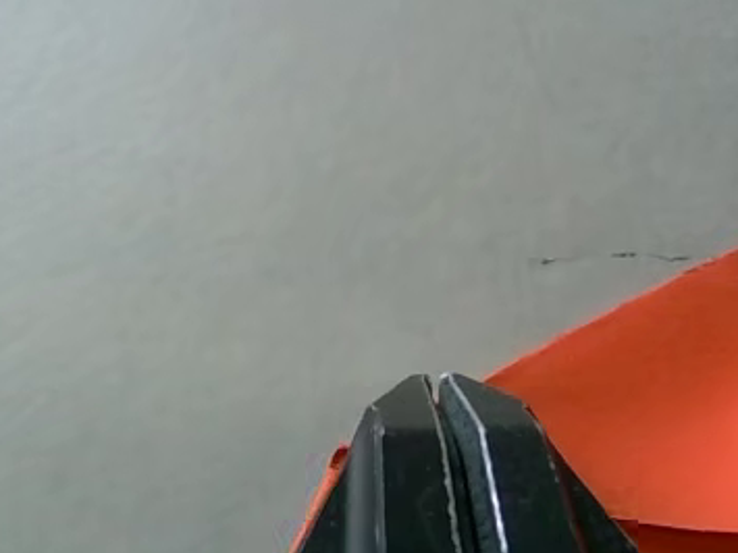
How far is the surface at (526, 283) from me, looking through this camera?
(A) 113 millimetres (B) 55 millimetres
A
Quick one: depth of the surface at (493, 489)?
(A) 67 millimetres (B) 31 millimetres (C) 146 millimetres
A
Could you tell me how far apart the surface at (572, 211) and the surface at (562, 335) really are?
22 millimetres
What distance separates the surface at (572, 211) from the camera?
(A) 119 millimetres (B) 248 millimetres
A
Estimate the camera's range to the surface at (223, 475).
(A) 54 millimetres (B) 100 millimetres
B
What depth would a depth sensor at the camera report for the surface at (30, 441)?
(A) 367 millimetres (B) 198 millimetres (C) 106 millimetres
C
Find the distance between the surface at (327, 331) and the camera.
(A) 371 millimetres (B) 203 millimetres (C) 111 millimetres
C
From this vantage point, how far off is the surface at (562, 335)?
(A) 106 millimetres (B) 49 millimetres
A
